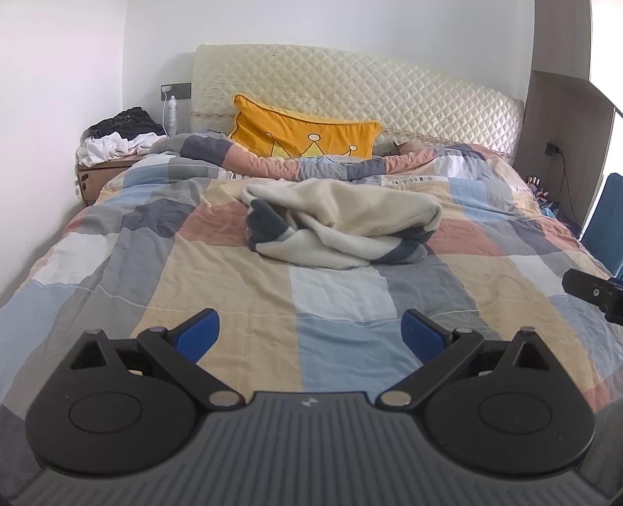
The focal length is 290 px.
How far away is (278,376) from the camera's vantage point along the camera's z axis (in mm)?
327

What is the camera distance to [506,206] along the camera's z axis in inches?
36.88

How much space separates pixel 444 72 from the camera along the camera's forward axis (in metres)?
1.272

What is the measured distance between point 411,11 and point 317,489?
1.766 metres

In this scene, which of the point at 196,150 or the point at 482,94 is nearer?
the point at 196,150

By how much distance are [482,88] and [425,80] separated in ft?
1.212

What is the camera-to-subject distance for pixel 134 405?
51mm

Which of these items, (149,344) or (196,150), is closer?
(149,344)

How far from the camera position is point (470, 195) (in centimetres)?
93.1

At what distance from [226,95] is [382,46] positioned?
2.731 ft

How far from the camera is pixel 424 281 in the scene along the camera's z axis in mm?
505

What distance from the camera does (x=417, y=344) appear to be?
117 millimetres

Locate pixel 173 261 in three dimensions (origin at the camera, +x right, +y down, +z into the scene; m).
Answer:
(-0.247, 0.030, 0.482)

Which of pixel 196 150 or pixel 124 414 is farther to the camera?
pixel 196 150

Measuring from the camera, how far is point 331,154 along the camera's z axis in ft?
3.731

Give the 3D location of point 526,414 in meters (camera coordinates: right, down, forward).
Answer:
(0.048, 0.038, 0.044)

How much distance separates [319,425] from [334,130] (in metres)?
1.278

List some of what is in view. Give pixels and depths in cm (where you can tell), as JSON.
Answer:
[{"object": "patchwork quilt", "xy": [195, 280], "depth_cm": 44.6}, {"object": "quilted cream headboard", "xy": [370, 97], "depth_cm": 127.1}, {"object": "blue chair", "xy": [608, 222]}]
